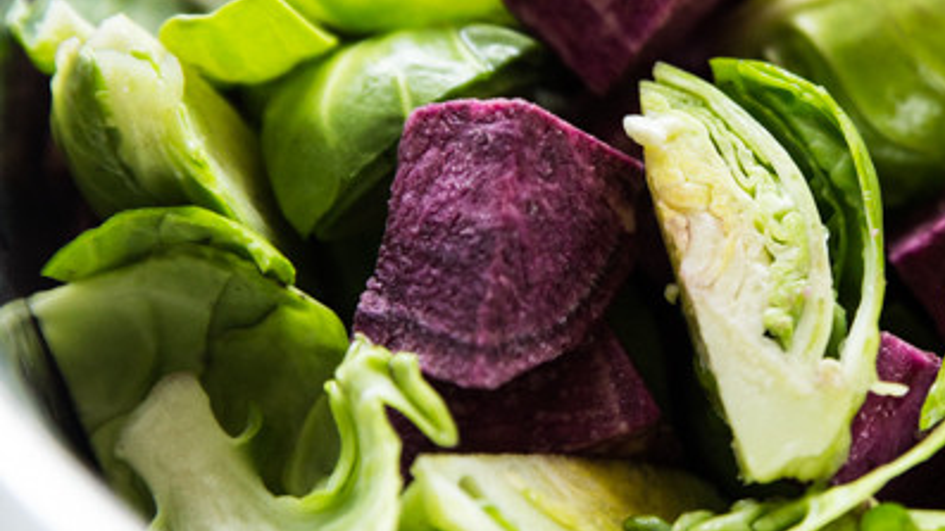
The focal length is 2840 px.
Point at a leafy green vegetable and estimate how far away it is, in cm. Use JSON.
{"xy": [770, 258], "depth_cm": 26.8}
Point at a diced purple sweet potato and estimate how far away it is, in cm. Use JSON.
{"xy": [498, 239], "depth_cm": 26.9}
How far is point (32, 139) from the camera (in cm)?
29.9
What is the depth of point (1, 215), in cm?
29.0
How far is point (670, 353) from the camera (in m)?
0.290
